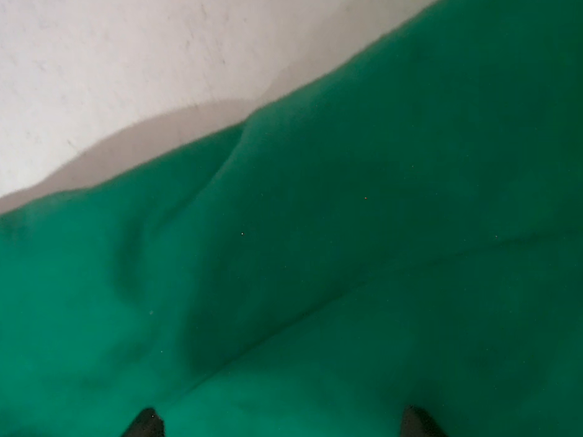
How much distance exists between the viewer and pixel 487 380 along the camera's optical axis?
9.9 centimetres

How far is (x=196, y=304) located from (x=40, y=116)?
0.067 m

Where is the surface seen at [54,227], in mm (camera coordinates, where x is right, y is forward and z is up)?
(-64, 110, -2)

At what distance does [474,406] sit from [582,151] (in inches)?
2.28

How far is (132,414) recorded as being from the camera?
0.119 m

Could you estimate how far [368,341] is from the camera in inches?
4.04

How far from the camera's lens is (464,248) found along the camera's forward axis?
3.74 inches

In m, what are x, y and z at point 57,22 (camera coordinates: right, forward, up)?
(-0.063, 0.108, 0.050)

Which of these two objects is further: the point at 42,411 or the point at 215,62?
the point at 42,411

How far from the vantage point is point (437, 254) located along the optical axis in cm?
9.6

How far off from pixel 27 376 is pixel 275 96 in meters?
0.105

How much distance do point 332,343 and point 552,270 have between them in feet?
0.167

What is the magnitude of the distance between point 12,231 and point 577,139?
140mm

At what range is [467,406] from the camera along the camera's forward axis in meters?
0.101

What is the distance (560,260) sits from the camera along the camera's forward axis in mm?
92

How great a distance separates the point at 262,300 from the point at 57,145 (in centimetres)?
7.1

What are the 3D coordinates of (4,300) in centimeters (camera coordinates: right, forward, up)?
(-8.3, 11.9, -2.2)

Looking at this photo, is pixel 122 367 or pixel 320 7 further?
pixel 122 367

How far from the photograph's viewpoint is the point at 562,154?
86 mm

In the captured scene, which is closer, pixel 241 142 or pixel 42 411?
pixel 241 142

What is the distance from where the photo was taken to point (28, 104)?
11.4cm
